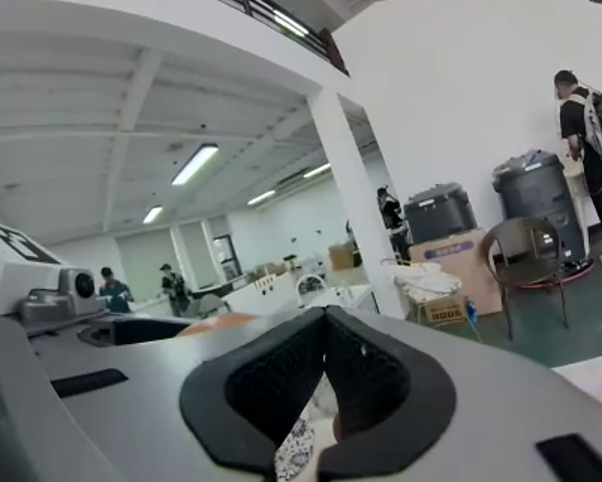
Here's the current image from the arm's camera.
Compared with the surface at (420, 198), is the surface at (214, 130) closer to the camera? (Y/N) N.
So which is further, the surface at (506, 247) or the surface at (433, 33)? The surface at (433, 33).
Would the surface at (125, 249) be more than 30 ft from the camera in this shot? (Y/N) N.
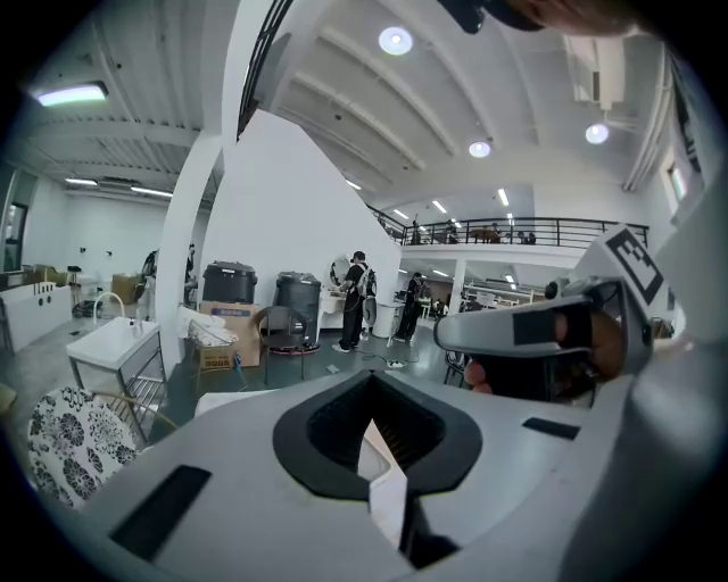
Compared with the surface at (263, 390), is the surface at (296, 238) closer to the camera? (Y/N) N.
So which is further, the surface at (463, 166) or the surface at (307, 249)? The surface at (463, 166).
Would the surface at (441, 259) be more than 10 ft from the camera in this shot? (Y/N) Y.
